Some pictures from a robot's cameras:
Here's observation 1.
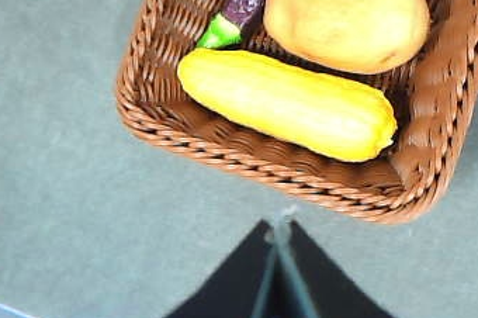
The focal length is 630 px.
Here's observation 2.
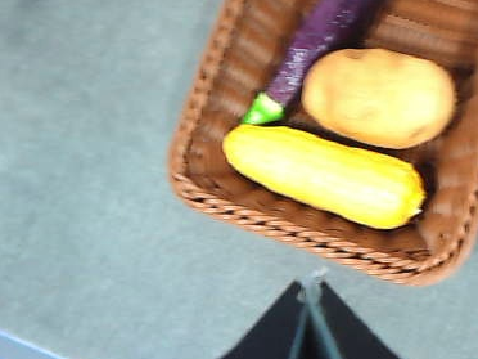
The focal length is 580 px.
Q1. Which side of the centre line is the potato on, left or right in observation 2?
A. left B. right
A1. B.

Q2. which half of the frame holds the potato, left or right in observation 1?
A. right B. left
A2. A.

